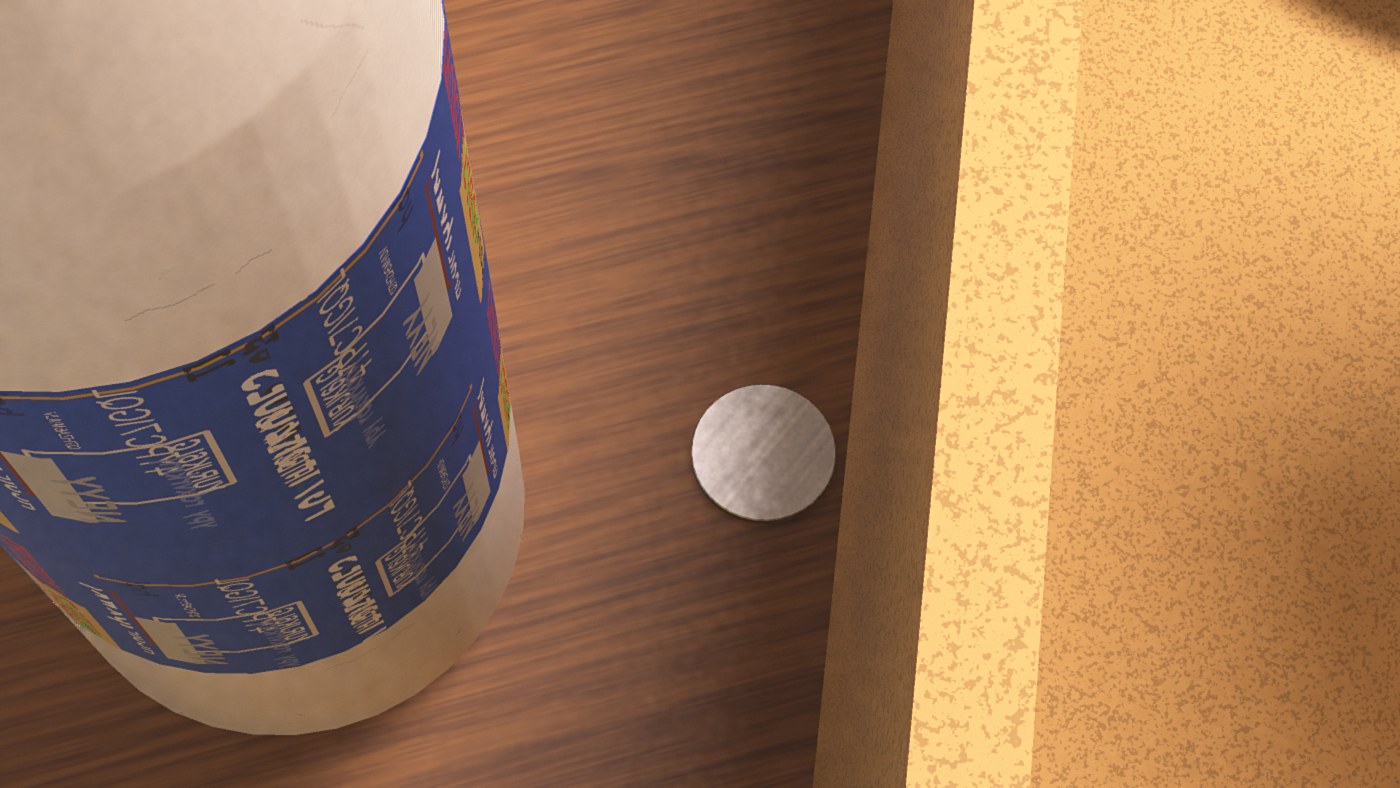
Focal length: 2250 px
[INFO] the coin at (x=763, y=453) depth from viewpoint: 371 mm.
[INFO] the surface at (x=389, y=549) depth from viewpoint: 294 mm.
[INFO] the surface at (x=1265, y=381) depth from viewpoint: 376 mm.
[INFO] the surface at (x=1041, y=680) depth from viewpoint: 357 mm.
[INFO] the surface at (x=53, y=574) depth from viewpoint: 284 mm.
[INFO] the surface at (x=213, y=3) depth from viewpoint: 178 mm.
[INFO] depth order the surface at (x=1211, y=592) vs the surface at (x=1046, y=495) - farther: The surface at (x=1211, y=592).
